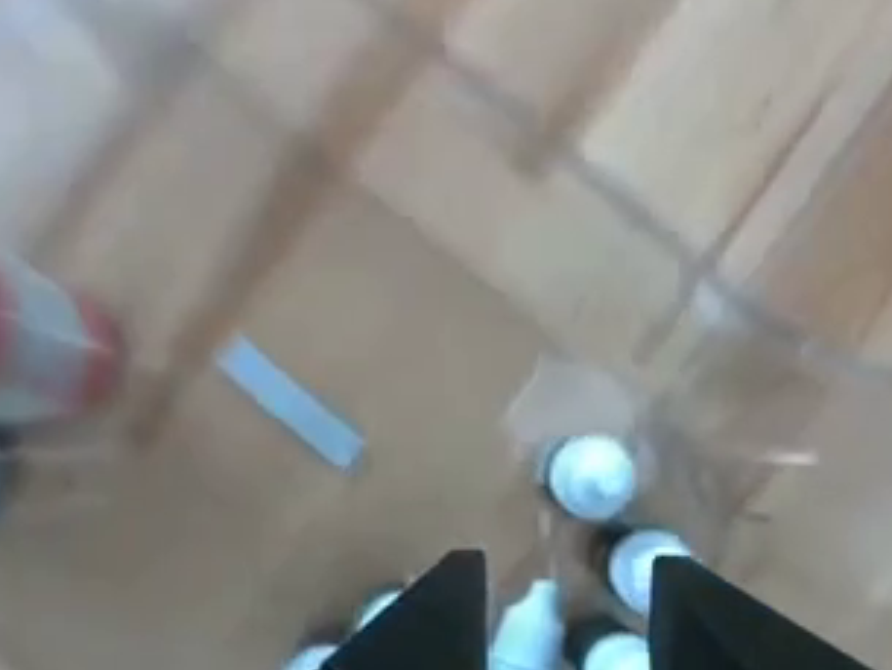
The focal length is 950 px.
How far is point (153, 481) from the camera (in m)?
0.23
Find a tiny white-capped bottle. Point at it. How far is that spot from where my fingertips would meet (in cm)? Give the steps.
Where the fingertips would meet: at (586, 603), depth ≈ 11.0 cm
Tiny white-capped bottle: at (592, 478), depth ≈ 19.7 cm
Forward = object depth - fingertip depth = 19.7 - 11.0 = 8.7 cm
Right of the fingertips ≈ 0.9 cm
Down from the fingertips ≈ -1.1 cm
Distance = √(forward² + right² + down²) = √(8.7² + 0.9² + (-1.1)²) = 8.8 cm
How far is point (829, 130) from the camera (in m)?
0.25
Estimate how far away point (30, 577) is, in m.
0.23
